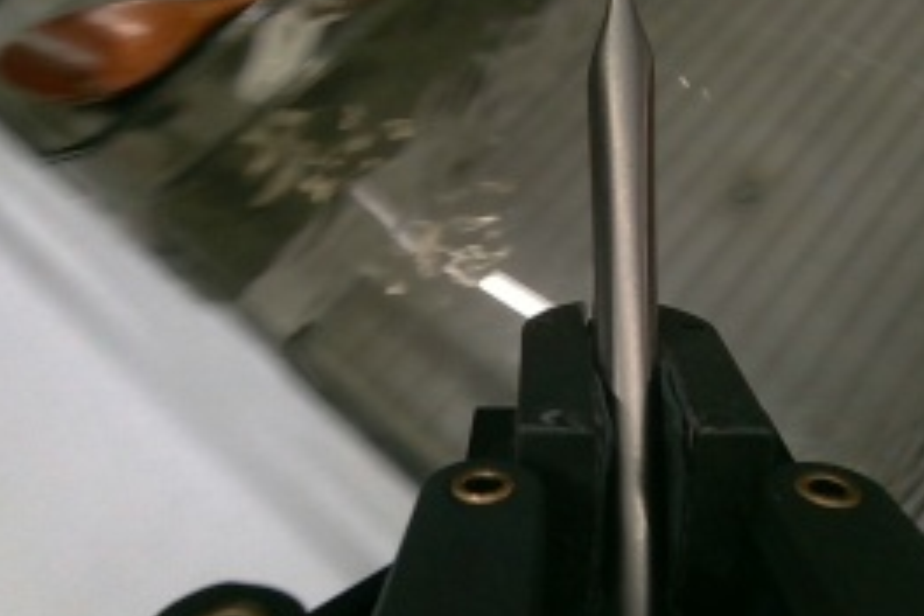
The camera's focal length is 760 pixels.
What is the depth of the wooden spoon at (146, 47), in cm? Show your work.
Real size ≈ 2.5 cm
Opposite edges: (134, 0), (153, 75)
Apparent size = √((153 - 134)² + (75 - 0)²) = 77 px
Distance from the camera = focal length · real size / apparent size = 760 · 2.5 / 77 = 24.7 cm
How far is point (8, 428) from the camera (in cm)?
21.6
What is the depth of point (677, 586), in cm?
7.9
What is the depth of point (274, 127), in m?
0.252
